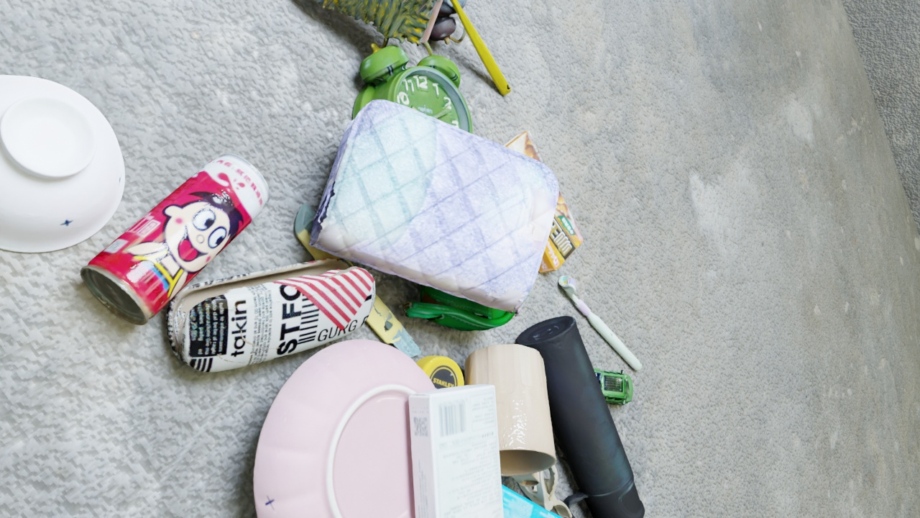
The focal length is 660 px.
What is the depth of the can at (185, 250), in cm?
46.8
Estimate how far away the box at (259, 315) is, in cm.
51.7
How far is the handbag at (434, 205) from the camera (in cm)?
56.9
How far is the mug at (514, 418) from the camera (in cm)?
64.6
